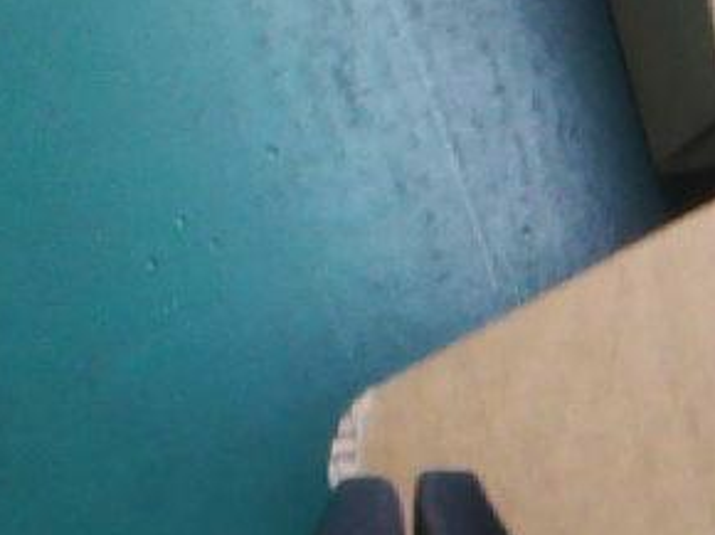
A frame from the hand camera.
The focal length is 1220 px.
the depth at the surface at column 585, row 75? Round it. Around 31 centimetres
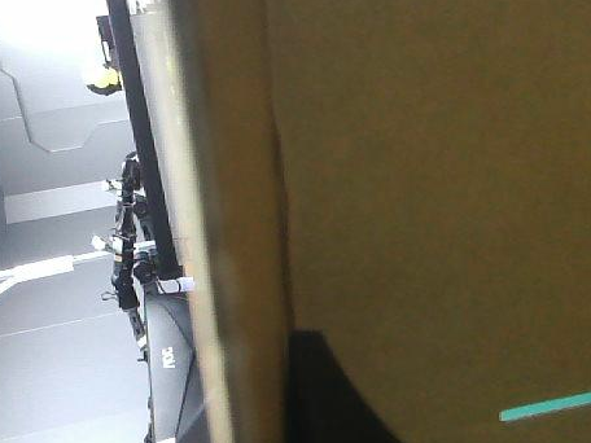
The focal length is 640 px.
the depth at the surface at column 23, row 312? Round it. Around 338 centimetres
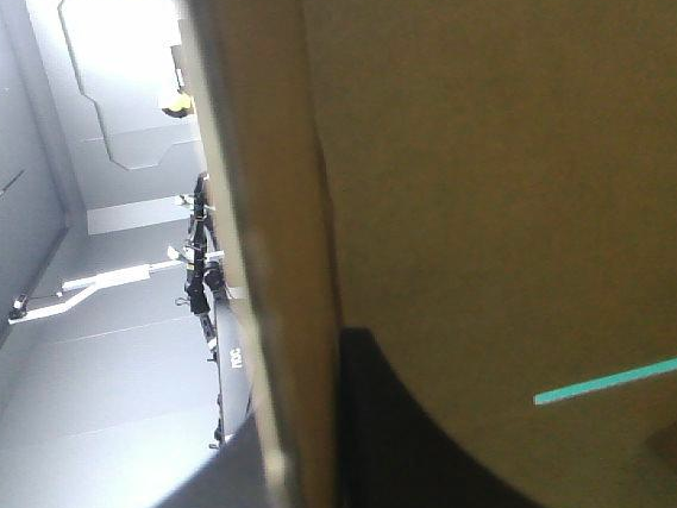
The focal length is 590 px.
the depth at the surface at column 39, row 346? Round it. Around 311 centimetres
